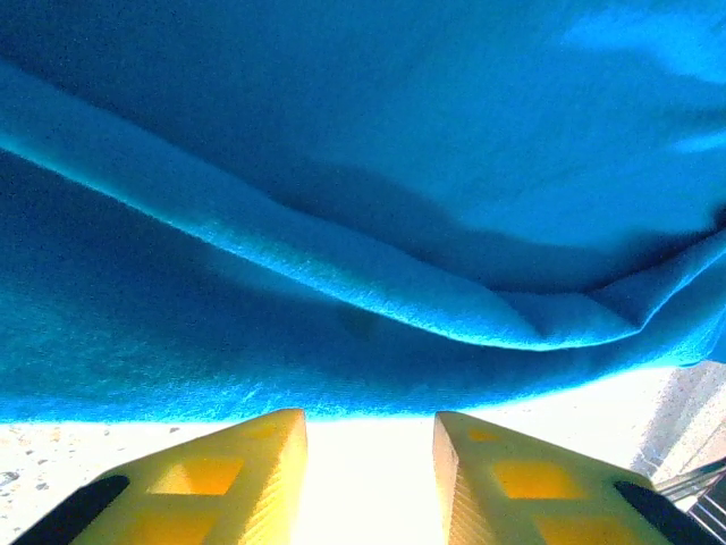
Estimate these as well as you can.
Looking at this photo, what's the depth of the point at (50, 284)? [centimeters] Digits only. 9.0
Looking at this photo, what's the depth of the hem at (284, 386)? [centimeters] Digits only. 12.8
Looking at this photo, what's the depth of the point at (566, 220)? [centimeters] Digits only. 15.7
Looking at this photo, what's the depth of the point at (43, 206)? [centimeters] Digits only. 8.6
Looking at this photo, what's the depth of the point at (244, 378)? [centimeters] Digits only. 12.1
